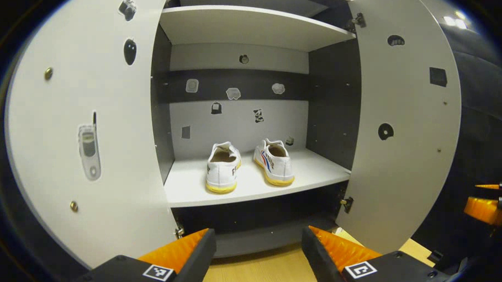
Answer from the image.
How wide do my fingers need to spread to hold the white shoe at (224,179)? Give it in inches. Answer: 2.3 in
